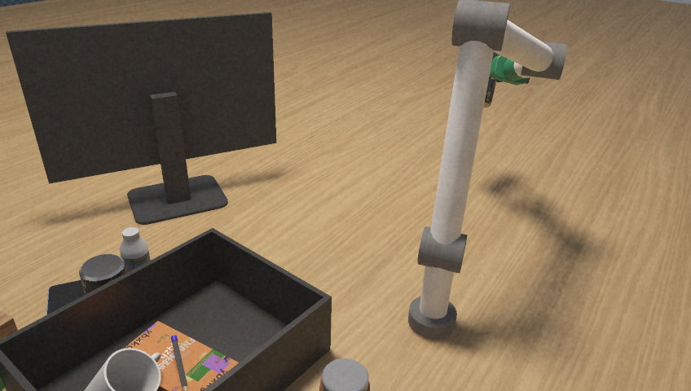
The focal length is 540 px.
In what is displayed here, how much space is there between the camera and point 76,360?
87.8 centimetres

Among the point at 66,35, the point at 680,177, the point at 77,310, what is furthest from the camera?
the point at 680,177

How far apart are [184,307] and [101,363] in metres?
0.171

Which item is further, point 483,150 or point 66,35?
point 483,150

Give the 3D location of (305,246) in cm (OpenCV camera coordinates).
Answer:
(-8.9, 11.3, 119.2)

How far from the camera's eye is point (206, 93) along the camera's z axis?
4.083 feet

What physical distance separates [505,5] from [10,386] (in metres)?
0.887

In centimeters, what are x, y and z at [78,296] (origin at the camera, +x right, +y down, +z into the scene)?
(-50.5, 19.2, 101.7)

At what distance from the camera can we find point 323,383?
0.704 meters

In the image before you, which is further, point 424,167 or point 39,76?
point 424,167

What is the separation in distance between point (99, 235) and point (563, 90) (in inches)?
70.17

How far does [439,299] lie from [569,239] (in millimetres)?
479

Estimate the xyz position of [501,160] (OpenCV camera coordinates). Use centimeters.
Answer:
(46.3, -10.5, 159.5)

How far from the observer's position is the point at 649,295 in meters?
1.086

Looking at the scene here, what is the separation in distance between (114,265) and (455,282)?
2.144 ft

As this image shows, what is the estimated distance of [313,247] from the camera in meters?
1.190

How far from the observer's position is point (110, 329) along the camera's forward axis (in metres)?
0.911

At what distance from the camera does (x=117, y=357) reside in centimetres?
76.0

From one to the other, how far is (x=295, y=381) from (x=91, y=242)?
600 mm

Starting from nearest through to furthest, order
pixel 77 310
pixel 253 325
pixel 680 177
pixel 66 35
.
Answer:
pixel 77 310
pixel 253 325
pixel 66 35
pixel 680 177

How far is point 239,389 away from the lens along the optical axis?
0.757 m

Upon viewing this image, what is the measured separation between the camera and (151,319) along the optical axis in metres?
0.977

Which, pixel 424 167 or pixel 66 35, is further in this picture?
pixel 424 167
